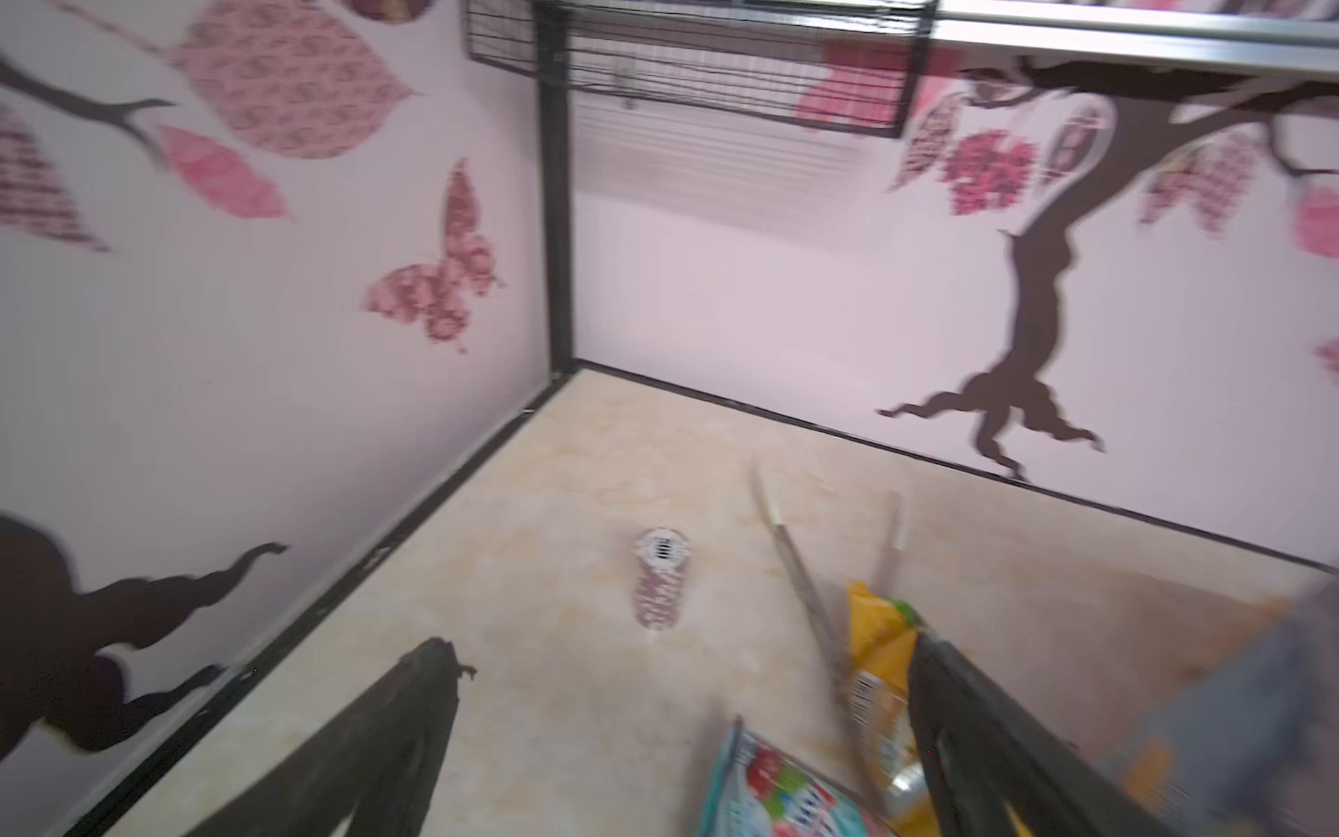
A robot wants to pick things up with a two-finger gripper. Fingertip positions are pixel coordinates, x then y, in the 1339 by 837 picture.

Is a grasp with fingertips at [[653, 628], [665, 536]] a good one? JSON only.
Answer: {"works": true}

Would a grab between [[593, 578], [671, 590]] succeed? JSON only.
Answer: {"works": false, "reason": "finger_hits_object"}

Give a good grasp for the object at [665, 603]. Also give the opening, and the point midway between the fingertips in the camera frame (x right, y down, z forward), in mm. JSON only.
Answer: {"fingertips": [[620, 572], [697, 582]], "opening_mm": 60, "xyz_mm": [-15, 130, 362]}

